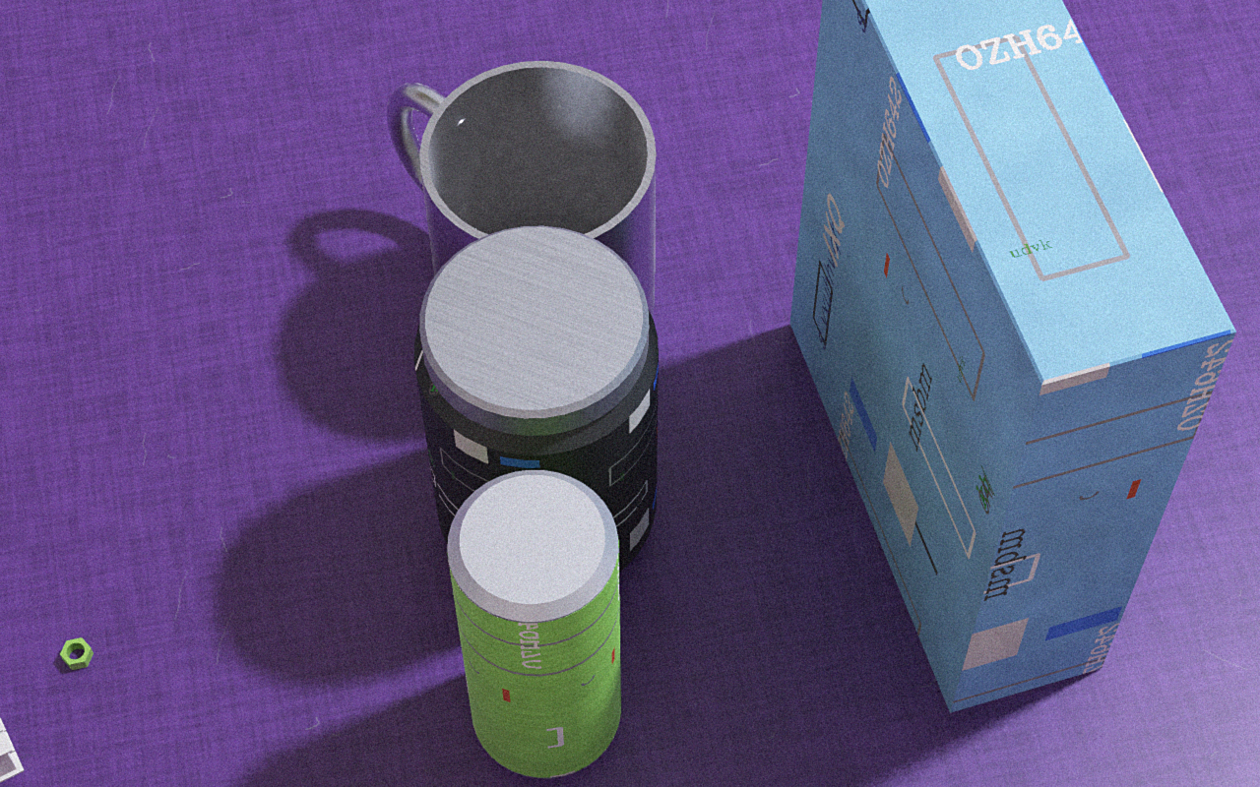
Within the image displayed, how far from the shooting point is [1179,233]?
676mm

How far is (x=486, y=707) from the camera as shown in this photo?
0.792 metres

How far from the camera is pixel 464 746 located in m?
0.837

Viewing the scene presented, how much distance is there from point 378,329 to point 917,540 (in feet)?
0.779

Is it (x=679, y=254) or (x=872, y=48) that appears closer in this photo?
(x=872, y=48)

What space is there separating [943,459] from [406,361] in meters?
0.246

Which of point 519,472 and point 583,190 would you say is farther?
point 583,190

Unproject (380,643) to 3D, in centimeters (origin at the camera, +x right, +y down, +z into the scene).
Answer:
(-9.1, 9.1, 85.8)

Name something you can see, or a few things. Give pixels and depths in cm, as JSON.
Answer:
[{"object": "can", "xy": [538, 620], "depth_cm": 71.9}, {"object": "box", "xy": [997, 328], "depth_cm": 67.5}]

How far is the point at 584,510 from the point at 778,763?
0.152 meters

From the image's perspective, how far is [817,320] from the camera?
2.896 ft

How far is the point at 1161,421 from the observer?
2.274 ft

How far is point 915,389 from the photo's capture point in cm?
77.6

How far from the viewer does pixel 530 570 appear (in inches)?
28.48

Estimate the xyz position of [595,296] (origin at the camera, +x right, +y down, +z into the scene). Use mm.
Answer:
(-12, -32, 779)

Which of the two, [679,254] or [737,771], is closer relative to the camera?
[737,771]

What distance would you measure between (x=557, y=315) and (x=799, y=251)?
14.1 cm

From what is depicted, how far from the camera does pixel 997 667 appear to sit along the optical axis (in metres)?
0.819
